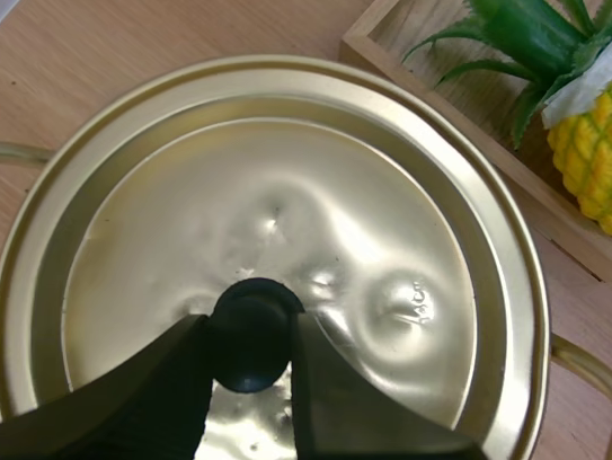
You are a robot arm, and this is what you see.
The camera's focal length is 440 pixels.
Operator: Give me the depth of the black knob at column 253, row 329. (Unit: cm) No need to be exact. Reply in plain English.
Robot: Around 12cm.
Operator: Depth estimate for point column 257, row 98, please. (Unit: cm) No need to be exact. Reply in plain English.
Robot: Point column 257, row 98 sits about 14cm away.
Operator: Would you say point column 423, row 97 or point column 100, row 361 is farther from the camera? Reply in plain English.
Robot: Point column 423, row 97 is further.
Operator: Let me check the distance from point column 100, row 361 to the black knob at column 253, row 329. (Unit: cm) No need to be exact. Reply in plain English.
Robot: Looks like 6cm.
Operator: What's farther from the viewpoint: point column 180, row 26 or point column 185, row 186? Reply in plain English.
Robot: Probably point column 180, row 26.
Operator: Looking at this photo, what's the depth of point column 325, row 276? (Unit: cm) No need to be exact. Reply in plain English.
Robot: Depth: 14cm.
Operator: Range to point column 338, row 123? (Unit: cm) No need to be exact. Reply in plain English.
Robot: Looks like 14cm.
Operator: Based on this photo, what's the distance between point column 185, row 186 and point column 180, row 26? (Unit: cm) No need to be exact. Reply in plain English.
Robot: That's roughly 12cm.
